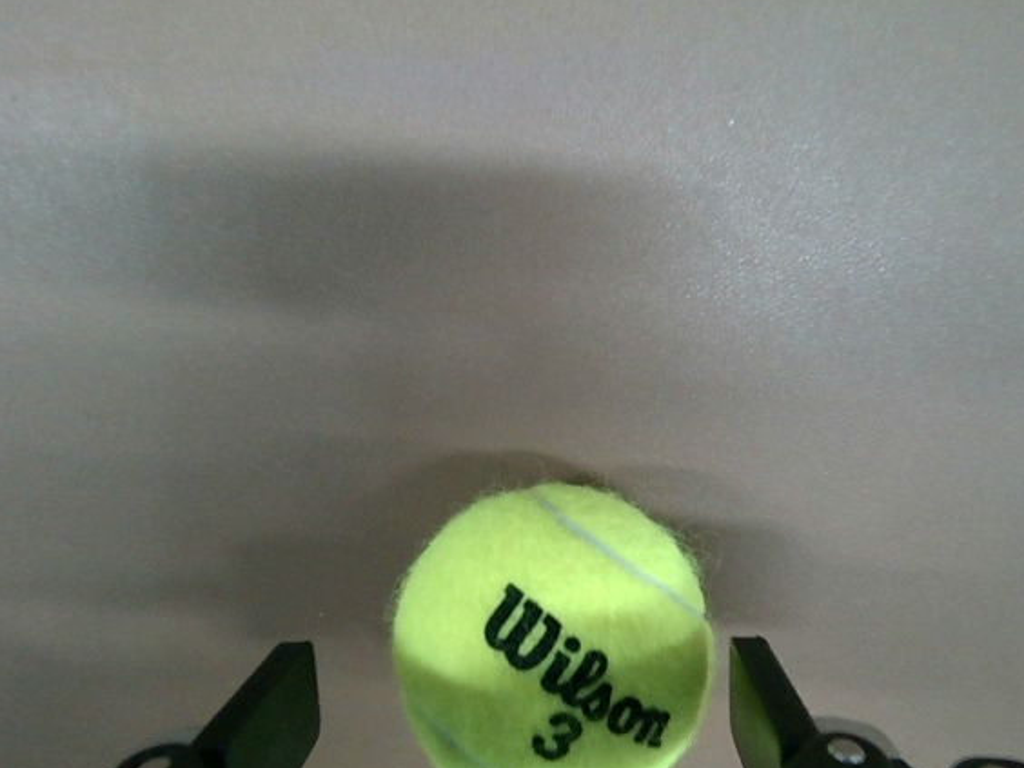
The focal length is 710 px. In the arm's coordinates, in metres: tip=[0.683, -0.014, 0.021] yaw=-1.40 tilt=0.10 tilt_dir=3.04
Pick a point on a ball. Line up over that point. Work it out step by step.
Ball: at (552, 634)
Spot straight below the gripper: (524, 658)
Error right in the picture ≈ 0.009 m
Error up in the picture ≈ 0.024 m
Picture right, in the arm's axes = (cos(yaw), sin(yaw)) = (cos(-1.40), sin(-1.40)) = (0.170, -0.985)
Picture up, in the arm's axes = (-sin(yaw), cos(yaw)) = (0.985, 0.170)
Move = error right × picture right + error up × picture up = 0.009 × (0.170, -0.985) + 0.024 × (0.985, 0.170) = (0.025, -0.005) m
Goal = tip + move = (0.683, -0.014) + (0.025, -0.005) = (0.708, -0.019) m
Length of the move = √(0.025² + (-0.005)²) = 0.025 m
Lined up before the move (within 0.02 m)? 0.025 ≥ 0.02, so no
